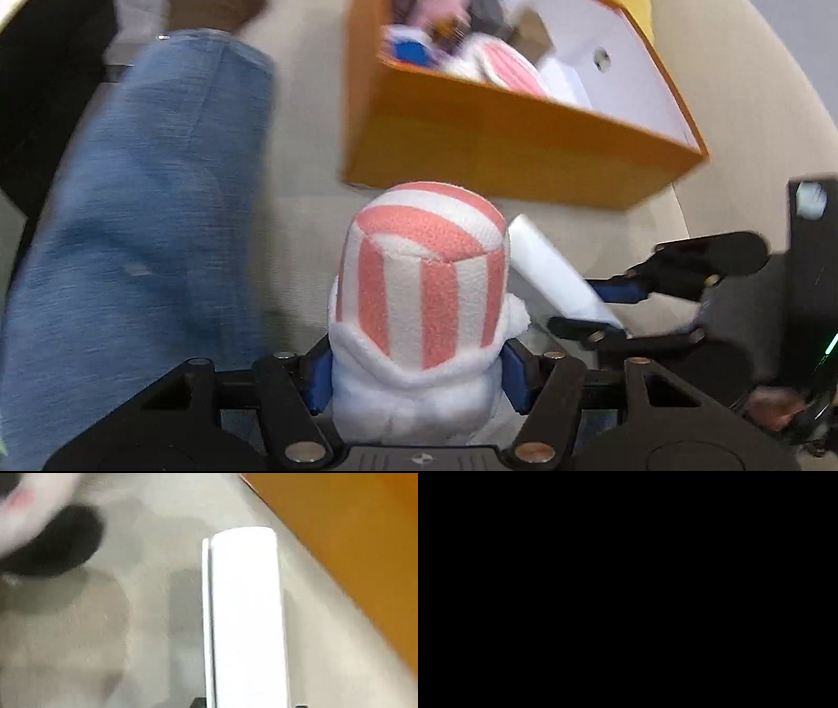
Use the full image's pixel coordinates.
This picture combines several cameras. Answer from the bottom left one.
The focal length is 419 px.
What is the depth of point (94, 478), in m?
0.230
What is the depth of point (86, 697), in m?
0.183
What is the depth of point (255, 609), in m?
0.133
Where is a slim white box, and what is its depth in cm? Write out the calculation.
Location: (249, 640)
Opposite edges: (206, 675), (287, 672)
Size in pixels = √((287 − 206)² + (675 − 672)²) = 81 px
Real size ≈ 2.5 cm
Depth = focal length × real size ÷ size in pixels = 419 × 2.5 ÷ 81 = 12.9 cm
